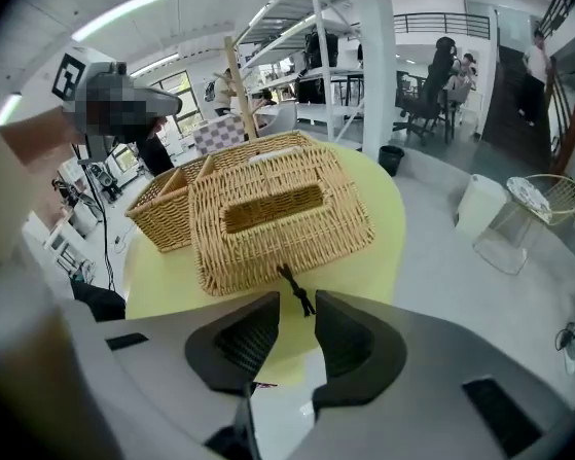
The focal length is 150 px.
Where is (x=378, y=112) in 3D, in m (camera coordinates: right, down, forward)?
(0.830, -1.074, 1.059)

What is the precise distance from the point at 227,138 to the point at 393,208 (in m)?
1.751

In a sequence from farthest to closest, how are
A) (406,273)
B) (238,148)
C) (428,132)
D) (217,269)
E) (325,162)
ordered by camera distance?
(428,132) → (406,273) → (238,148) → (325,162) → (217,269)

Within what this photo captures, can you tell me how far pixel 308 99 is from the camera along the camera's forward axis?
7.078 feet

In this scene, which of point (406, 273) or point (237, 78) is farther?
point (406, 273)

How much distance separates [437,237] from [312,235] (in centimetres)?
128.8

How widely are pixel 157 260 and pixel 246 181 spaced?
214 mm

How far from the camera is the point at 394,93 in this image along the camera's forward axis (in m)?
0.934

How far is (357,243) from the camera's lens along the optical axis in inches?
5.73

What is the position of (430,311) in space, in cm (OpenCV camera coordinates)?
(78.1, 48.1, 62.6)

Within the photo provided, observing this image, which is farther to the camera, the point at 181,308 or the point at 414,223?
the point at 414,223

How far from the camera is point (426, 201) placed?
3.502ft

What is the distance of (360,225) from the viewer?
14.8 centimetres

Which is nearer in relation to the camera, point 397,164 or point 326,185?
point 326,185

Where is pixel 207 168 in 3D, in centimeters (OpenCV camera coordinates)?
(-13.0, -9.6, 22.3)

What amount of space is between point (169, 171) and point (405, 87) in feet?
6.350

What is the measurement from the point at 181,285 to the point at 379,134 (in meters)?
1.757

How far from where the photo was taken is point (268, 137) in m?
0.255

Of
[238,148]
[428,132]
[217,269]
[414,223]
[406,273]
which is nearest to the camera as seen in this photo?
[217,269]

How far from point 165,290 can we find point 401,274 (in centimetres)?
109.3

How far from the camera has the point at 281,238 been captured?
148 millimetres

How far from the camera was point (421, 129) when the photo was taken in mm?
1186

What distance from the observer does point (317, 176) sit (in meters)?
0.162
